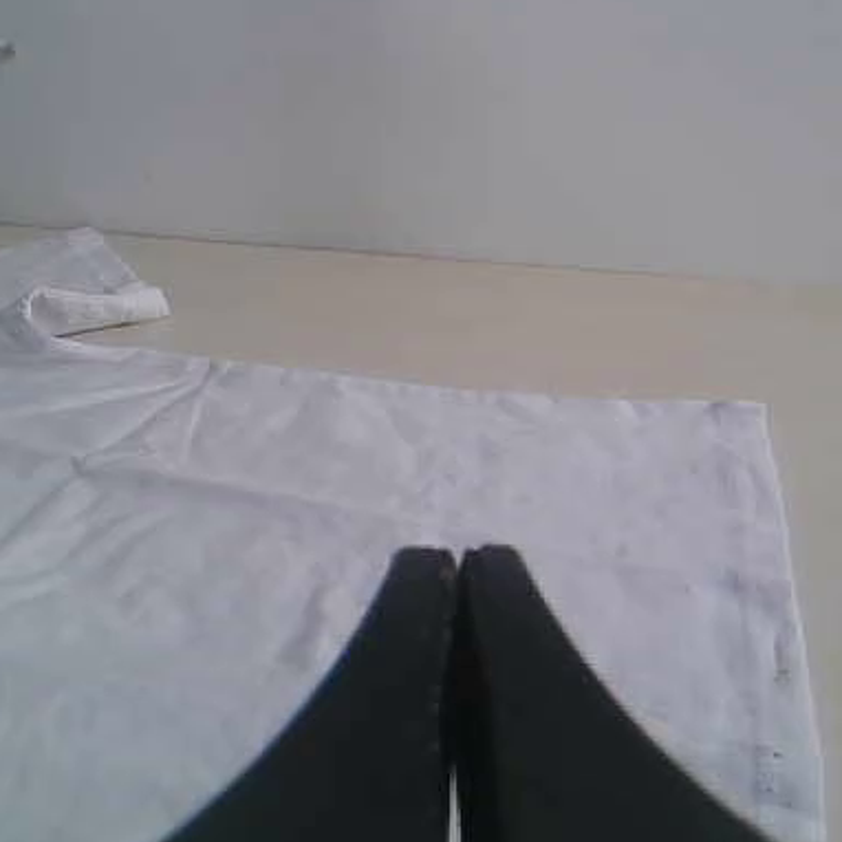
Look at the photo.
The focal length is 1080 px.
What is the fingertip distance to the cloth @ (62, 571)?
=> 361 millimeters.
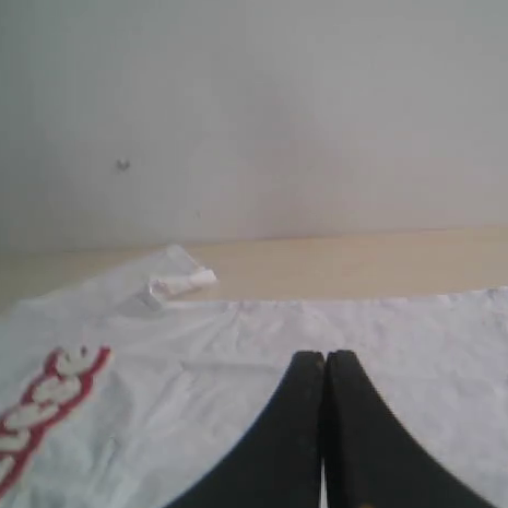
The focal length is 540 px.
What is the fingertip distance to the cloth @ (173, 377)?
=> 413 millimeters.
